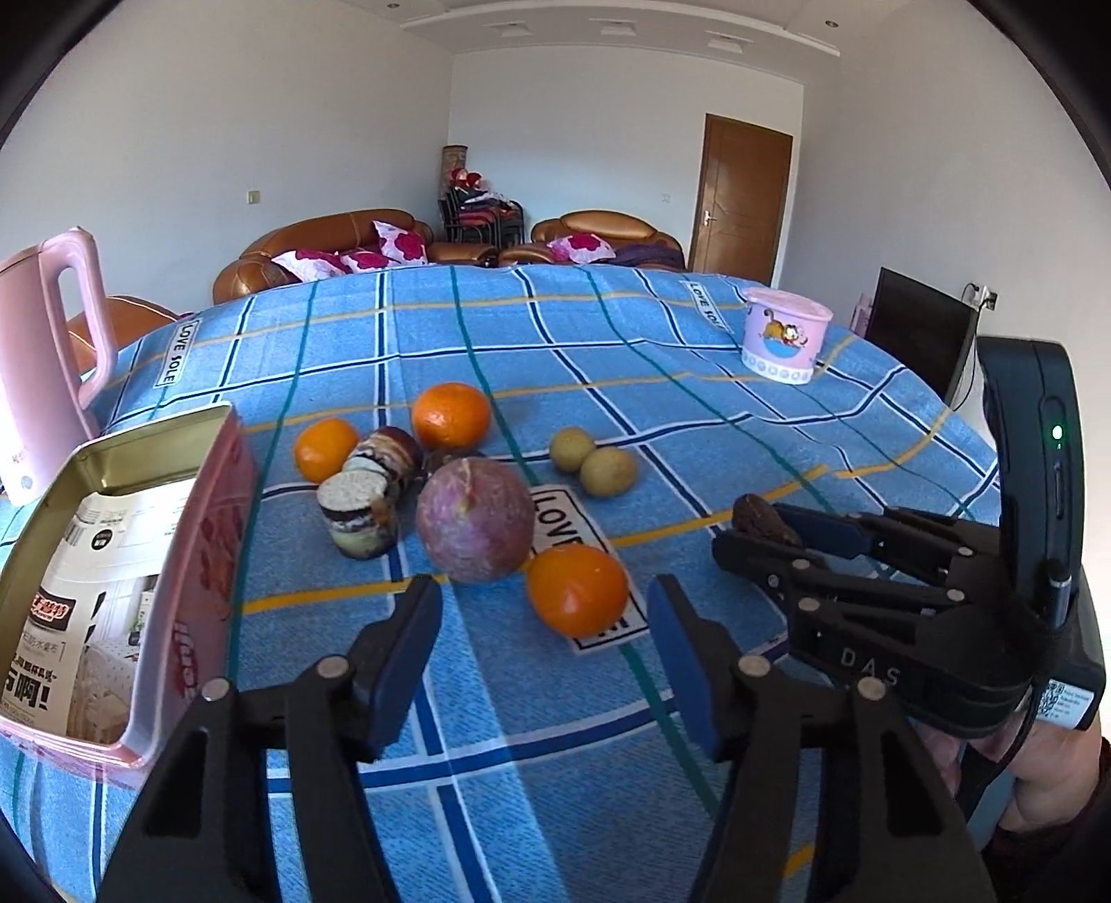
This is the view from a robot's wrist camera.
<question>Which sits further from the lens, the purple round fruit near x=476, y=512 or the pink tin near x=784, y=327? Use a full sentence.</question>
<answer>Between the pink tin near x=784, y=327 and the purple round fruit near x=476, y=512, the one lying at greater depth is the pink tin.</answer>
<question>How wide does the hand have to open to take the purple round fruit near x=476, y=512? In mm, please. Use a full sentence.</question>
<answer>The breadth of the purple round fruit near x=476, y=512 is about 44 millimetres.</answer>
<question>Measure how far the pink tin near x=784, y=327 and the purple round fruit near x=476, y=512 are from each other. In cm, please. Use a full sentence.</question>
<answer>The distance from the pink tin near x=784, y=327 to the purple round fruit near x=476, y=512 is 37.1 centimetres.</answer>
